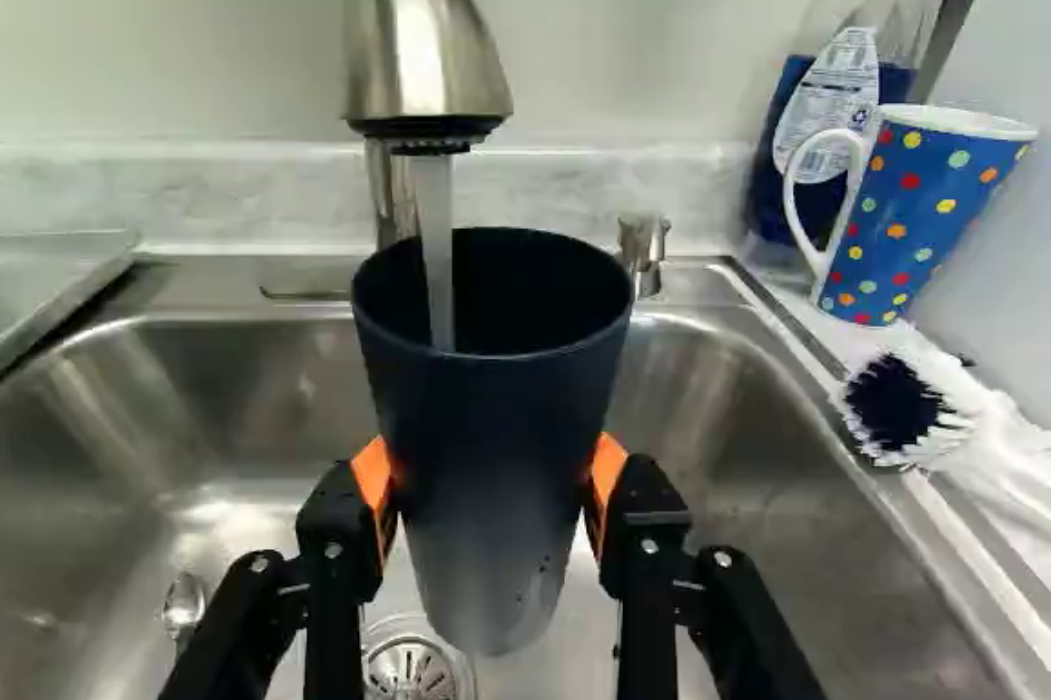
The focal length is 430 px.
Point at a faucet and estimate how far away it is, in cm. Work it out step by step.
Location: (427, 91)
Edges: (347, 80), (492, 41)
Size in the image = sqrt((492 - 347)^2 + (80 - 41)^2) = 150 px
Physical size: about 4.2 cm
Distance from the camera = focal length * physical size / size in the image = 430 * 4.2 / 150 = 12.0 cm
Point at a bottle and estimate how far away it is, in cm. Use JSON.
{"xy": [866, 26], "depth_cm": 29.7}
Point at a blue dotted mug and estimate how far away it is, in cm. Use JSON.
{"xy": [928, 167], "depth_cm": 24.4}
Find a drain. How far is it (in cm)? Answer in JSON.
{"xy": [420, 680], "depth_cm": 32.1}
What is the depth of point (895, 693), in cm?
17.8
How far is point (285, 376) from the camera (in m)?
0.344
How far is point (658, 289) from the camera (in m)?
0.348
